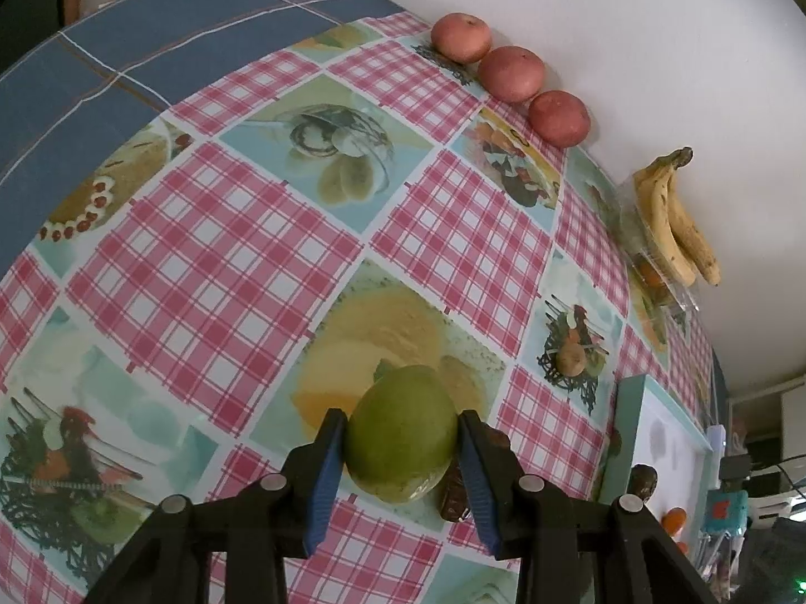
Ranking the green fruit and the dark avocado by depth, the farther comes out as the dark avocado.
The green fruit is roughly 3.8 centimeters across.
